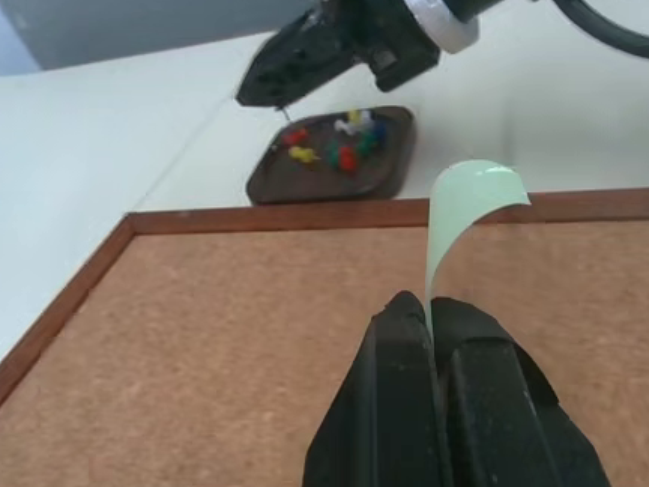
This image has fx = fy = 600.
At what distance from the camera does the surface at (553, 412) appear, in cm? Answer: 6.5 centimeters or so.
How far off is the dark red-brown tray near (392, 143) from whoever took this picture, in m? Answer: Roughly 0.321 meters.
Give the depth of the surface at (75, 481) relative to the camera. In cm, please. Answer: It's about 22.0 centimeters away.
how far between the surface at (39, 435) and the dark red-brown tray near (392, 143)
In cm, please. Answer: ~21.5 centimeters
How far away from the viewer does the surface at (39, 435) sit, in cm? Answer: The depth is 24.5 centimeters.
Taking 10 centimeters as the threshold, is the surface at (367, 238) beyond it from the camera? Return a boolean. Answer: True
